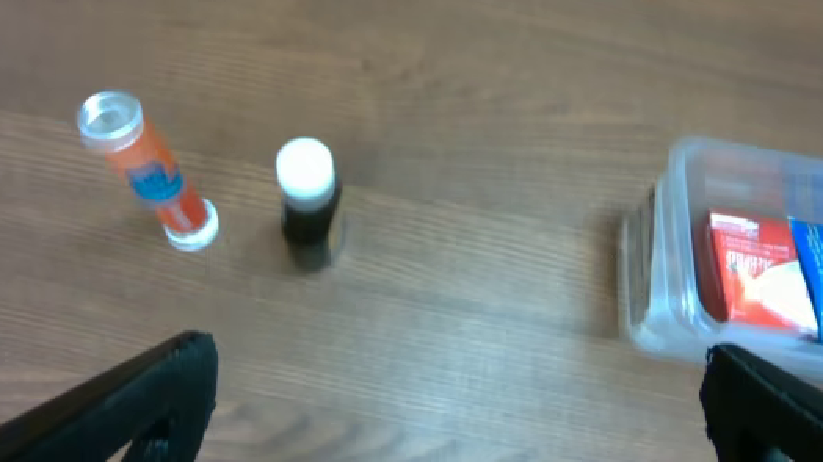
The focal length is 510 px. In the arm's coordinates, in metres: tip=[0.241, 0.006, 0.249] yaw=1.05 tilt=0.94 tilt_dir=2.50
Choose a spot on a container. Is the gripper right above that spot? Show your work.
Container: pixel (735, 177)
Where the gripper would land: (388, 415)
Offset right in the image ≈ 0.233 m
Offset up in the image ≈ 0.158 m
Image right, in the arm's axes = (cos(yaw), sin(yaw)) = (cos(1.05), sin(1.05)) = (0.498, 0.867)
Image up, in the arm's axes = (-sin(yaw), cos(yaw)) = (-0.867, 0.498)
Move = offset right × image right + offset up × image up = 0.233 × (0.498, 0.867) + 0.158 × (-0.867, 0.498) = (-0.021, 0.281) m
Goal = tip + move = (0.241, 0.006) + (-0.021, 0.281) = (0.220, 0.287) m
Distance to move = √((-0.021)² + 0.281²) = 0.282 m
Lined up (within 0.02 m)? 0.282 ≥ 0.02, so no
